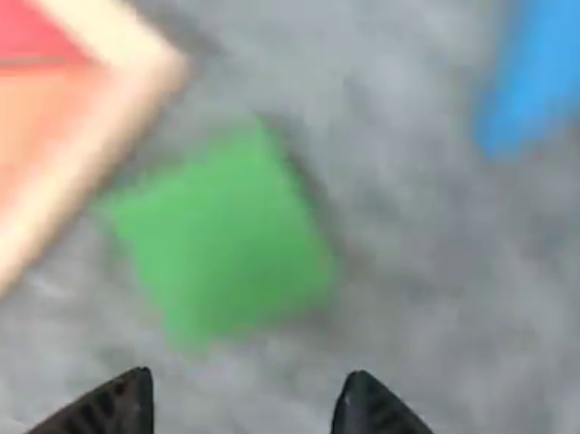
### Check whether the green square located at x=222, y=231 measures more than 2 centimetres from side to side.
Yes

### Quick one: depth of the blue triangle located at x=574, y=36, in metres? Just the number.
0.122

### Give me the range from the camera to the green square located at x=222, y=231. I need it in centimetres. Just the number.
13.2

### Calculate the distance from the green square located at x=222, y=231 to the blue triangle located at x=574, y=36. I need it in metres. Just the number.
0.073

